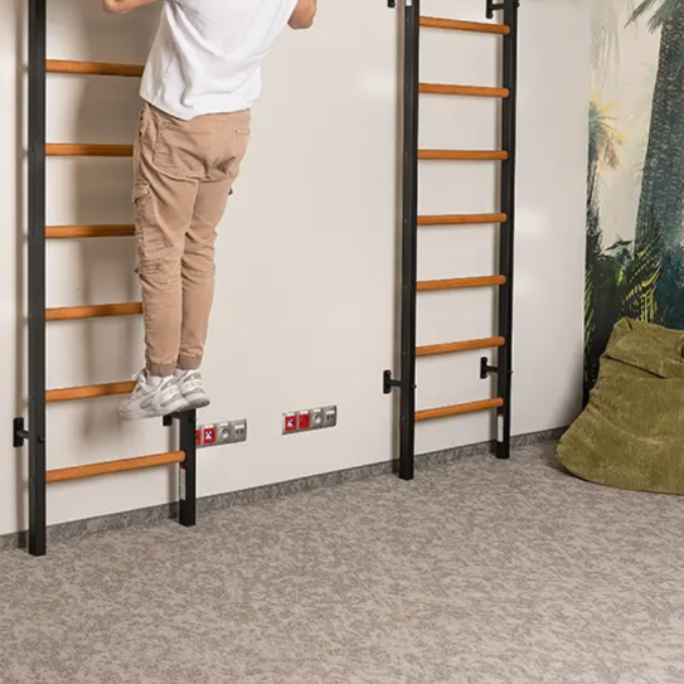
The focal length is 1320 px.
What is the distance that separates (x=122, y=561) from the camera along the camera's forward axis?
416 cm

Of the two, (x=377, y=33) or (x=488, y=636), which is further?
(x=377, y=33)

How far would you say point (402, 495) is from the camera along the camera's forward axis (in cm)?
512

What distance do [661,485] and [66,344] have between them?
2377 millimetres

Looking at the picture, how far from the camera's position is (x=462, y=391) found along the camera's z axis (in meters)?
5.73

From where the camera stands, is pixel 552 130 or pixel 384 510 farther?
pixel 552 130

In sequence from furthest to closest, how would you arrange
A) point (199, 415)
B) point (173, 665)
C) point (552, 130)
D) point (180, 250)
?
point (552, 130)
point (199, 415)
point (180, 250)
point (173, 665)

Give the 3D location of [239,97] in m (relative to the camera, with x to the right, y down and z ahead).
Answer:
(-0.31, -0.74, 3.95)

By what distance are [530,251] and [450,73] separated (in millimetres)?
940

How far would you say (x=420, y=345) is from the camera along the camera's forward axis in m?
5.51

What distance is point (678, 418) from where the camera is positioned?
5.31m

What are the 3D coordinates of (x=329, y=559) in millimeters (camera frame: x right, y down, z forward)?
(-42, 694, 4273)

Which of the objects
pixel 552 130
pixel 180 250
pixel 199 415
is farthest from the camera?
pixel 552 130

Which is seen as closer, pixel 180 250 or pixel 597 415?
pixel 180 250

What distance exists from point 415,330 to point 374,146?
76 cm

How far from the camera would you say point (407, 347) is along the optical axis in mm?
5313

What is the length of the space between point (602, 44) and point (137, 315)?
272cm

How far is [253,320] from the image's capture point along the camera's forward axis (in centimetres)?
487

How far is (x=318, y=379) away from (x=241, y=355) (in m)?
0.42

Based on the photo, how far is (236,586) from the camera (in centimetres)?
397

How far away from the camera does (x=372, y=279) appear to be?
17.4ft

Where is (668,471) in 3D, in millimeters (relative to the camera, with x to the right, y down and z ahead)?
(1255, 496, 5199)

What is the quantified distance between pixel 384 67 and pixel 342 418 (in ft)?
4.62
